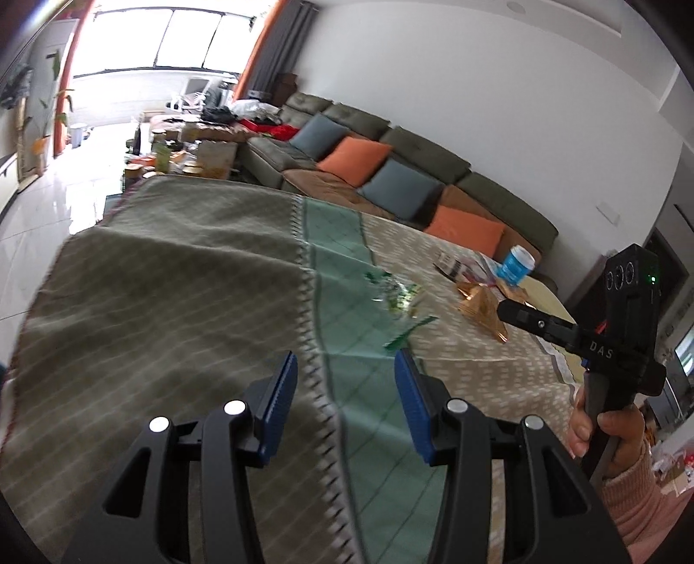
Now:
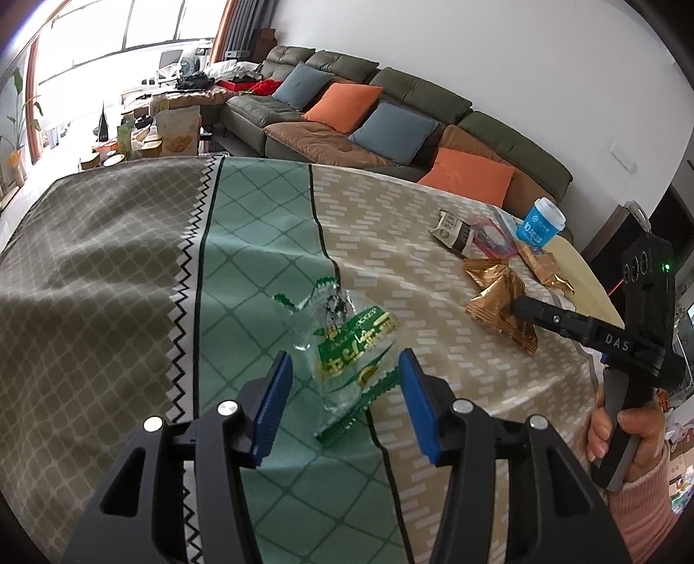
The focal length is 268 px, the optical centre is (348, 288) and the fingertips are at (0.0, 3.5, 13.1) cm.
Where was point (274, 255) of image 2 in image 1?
[353, 260]
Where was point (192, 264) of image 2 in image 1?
[308, 256]
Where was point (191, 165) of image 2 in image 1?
[282, 196]
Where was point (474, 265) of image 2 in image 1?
[463, 286]
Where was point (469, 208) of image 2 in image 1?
[461, 252]
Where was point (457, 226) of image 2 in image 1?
[452, 262]
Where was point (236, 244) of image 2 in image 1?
[330, 250]
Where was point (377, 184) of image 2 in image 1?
[401, 230]
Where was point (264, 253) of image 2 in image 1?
[347, 258]
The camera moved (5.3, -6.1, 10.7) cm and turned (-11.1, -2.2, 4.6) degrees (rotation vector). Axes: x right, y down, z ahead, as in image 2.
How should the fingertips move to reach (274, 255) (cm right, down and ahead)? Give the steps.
In image 1: (353, 260)
Lens distortion: small
Without the rotation = (353, 260) rotated by (11.1, 2.2, -4.6) degrees = (359, 205)
Shift in x = 359 - 274 = 85 px
Pixels from centre = 359 - 348 = 11 px
Depth = (focal length * move right - pixels from centre * move ahead) / shift = (268 * 5.3 - 11 * 10.7) / 85 = (1420.4 - 117.7) / 85 = 1302.7 / 85 = 15.3 cm
Right of the camera ≈ -4.4 cm
Down from the camera ≈ -2.0 cm
Offset = (right, down, depth) - fingertips = (-4.4, -2.0, 15.3) - (0.0, 3.5, 13.1) = (-4.4, -5.5, 2.2) cm
Between the fingers? no
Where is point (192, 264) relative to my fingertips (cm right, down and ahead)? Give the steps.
In image 1: (308, 256)
Lens distortion: too large to triangulate
Estimated depth ≈ 12.9 cm
Right of the camera ≈ -8.6 cm
Down from the camera ≈ -1.3 cm
Offset = (right, down, depth) - fingertips = (-8.6, -1.3, 12.9) - (0.0, 3.5, 13.1) = (-8.6, -4.8, -0.2) cm
Between the fingers? no
